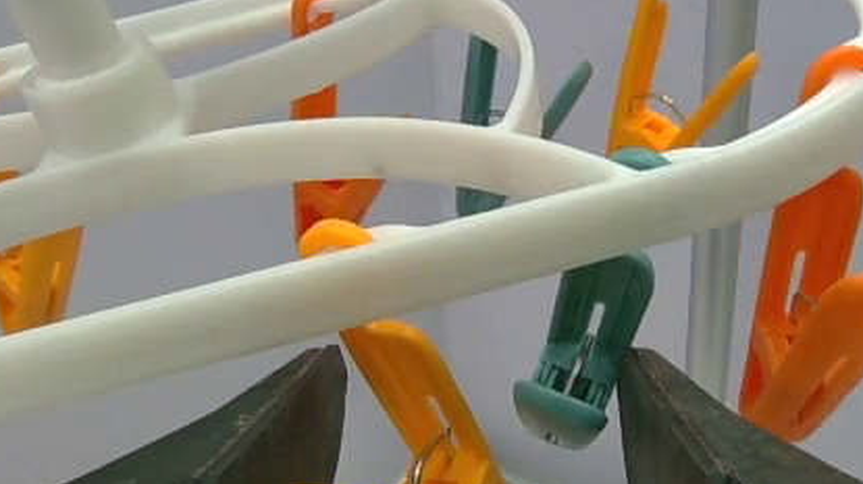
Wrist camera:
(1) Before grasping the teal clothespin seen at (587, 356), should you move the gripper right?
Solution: yes
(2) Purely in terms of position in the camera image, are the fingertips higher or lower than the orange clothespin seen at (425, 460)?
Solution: higher
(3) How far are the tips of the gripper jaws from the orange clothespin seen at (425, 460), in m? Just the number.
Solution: 0.022
